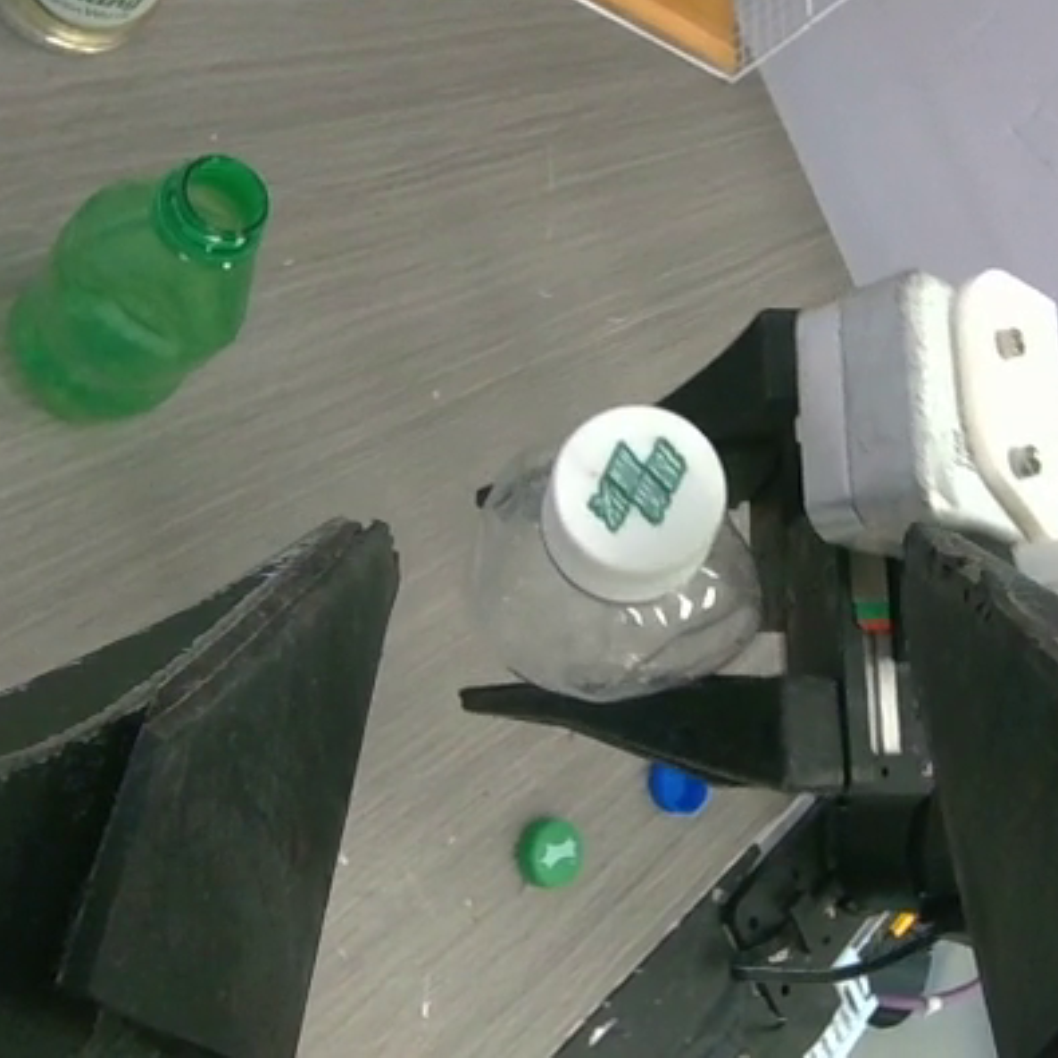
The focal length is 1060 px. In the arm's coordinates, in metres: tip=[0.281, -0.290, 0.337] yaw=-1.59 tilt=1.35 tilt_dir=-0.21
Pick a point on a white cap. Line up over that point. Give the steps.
White cap: at (638, 494)
Where the gripper would land: (73, 740)
Error right in the picture: about 0.013 m
Error up in the picture: about 0.015 m
Picture right, in the arm's axes = (cos(yaw), sin(yaw)) = (cos(-1.59), sin(-1.59)) = (-0.019, -1.000)
Picture up, in the arm's axes = (-sin(yaw), cos(yaw)) = (1.000, -0.019)
Move = error right * picture right + error up * picture up = 0.013 * (-0.019, -1.000) + 0.015 * (1.000, -0.019) = (0.015, -0.013) m
New position = tip + move = (0.281, -0.290) + (0.015, -0.013) = (0.296, -0.303) m
Distance to move = sqrt(0.015^2 + (-0.013)^2) = 0.01985 m
Lined up to begin with (within 0.02 m)? 0.01985 < 0.02, so yes
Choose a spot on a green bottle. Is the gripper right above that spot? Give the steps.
Green bottle: at (137, 295)
Where the gripper would land: (73, 740)
Error right in the picture: about -0.031 m, after correcting for the viewing angle (in raw pixels, the point is right of the landing spot)
Error up in the picture: about 0.119 m
Picture right, in the arm's axes = (cos(yaw), sin(yaw)) = (cos(-1.59), sin(-1.59)) = (-0.019, -1.000)
Picture up, in the arm's axes = (-sin(yaw), cos(yaw)) = (1.000, -0.019)
Move = error right * picture right + error up * picture up = -0.031 * (-0.019, -1.000) + 0.119 * (1.000, -0.019) = (0.120, 0.029) m
New position = tip + move = (0.281, -0.290) + (0.120, 0.029) = (0.401, -0.261) m
Distance to move = sqrt(0.120^2 + 0.029^2) = 0.123 m
Lined up (within 0.02 m)? 0.123 >= 0.02, so no
